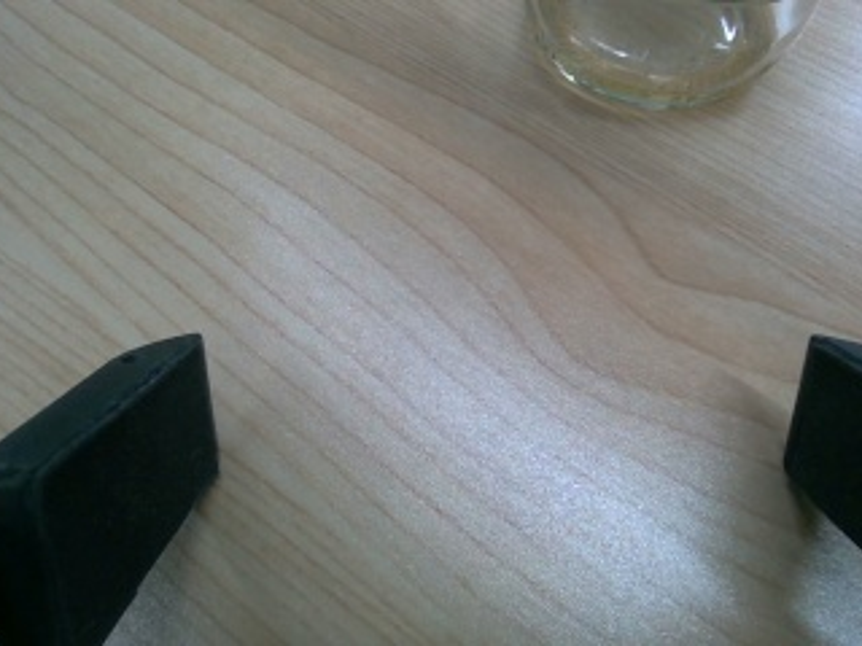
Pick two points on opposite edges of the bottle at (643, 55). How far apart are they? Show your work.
True span: about 5.6 cm
Opposite edges: (542, 55), (777, 55)
Span in the image = 777 - 542 = 235 px
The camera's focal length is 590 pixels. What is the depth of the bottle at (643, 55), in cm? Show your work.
Depth = focal length * true span / span in the image = 590 * 5.6 / 235 = 14.1 cm
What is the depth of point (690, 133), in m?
0.129
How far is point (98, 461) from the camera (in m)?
0.061
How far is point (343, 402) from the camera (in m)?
0.103
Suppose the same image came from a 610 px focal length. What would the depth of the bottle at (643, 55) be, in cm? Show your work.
Depth = focal length * true span / span in the image = 610 * 5.6 / 235 = 14.5 cm
